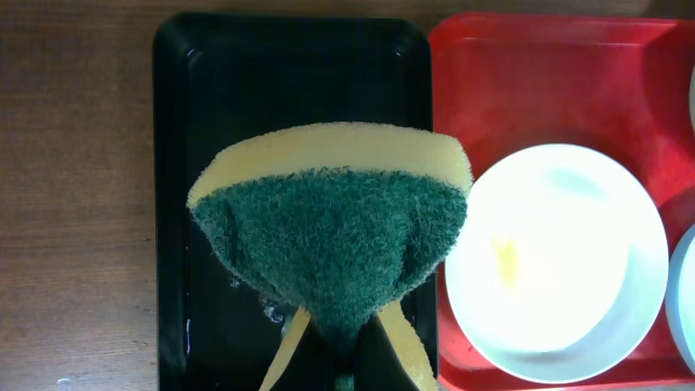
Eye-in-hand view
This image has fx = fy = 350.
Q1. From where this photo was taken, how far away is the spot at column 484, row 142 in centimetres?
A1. 29.2

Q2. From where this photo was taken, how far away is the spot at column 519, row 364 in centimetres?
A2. 27.8

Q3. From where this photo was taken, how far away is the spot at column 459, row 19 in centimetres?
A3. 27.9

